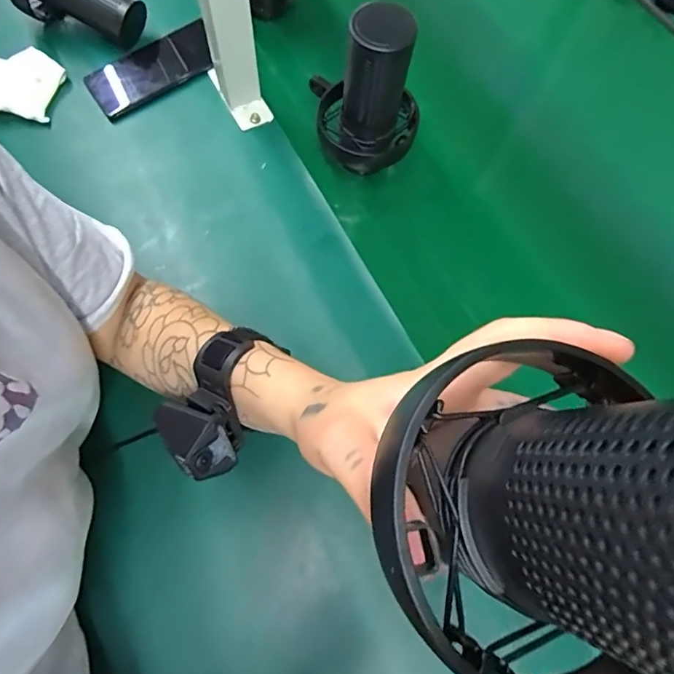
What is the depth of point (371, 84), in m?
0.428
